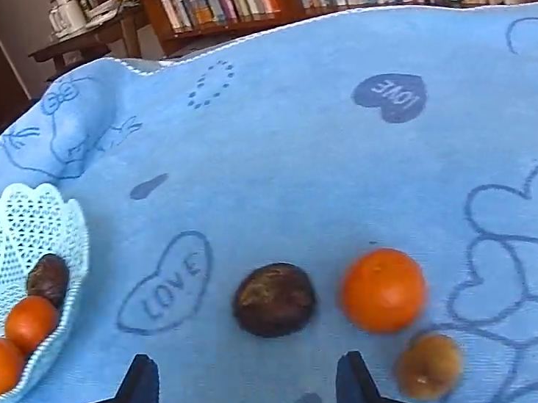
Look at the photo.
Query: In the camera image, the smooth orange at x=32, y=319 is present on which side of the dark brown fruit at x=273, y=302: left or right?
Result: left
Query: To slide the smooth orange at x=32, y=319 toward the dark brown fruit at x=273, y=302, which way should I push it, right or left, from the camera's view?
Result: right
